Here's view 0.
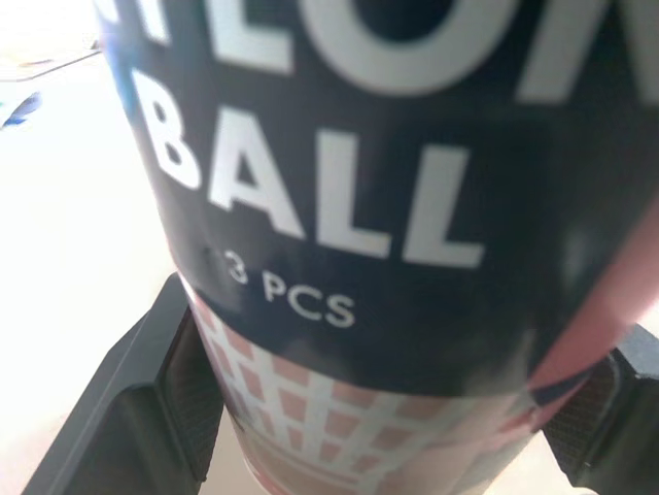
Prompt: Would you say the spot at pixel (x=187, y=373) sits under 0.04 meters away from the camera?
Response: no

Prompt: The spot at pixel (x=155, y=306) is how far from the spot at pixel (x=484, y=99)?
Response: 0.056 meters

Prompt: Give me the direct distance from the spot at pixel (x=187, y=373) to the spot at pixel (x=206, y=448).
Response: 0.015 meters

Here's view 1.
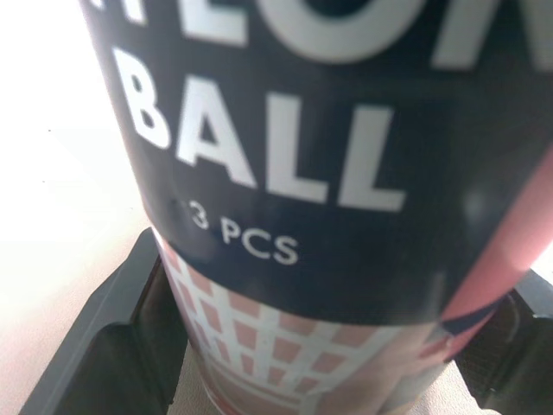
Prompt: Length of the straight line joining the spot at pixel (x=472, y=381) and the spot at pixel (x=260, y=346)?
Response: 0.044 meters

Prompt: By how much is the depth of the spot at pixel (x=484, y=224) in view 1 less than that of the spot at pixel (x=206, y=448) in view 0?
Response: 0.023 meters

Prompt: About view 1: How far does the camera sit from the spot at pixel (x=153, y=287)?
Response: 0.061 meters

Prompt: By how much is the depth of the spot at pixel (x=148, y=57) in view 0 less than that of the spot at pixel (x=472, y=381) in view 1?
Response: 0.027 meters

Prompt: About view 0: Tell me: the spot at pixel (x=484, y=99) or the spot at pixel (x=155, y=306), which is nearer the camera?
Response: the spot at pixel (x=484, y=99)

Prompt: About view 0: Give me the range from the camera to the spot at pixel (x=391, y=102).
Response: 0.033 meters

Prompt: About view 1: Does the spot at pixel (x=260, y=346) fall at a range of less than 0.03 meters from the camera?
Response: no

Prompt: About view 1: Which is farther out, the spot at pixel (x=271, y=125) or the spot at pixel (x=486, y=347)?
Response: the spot at pixel (x=486, y=347)

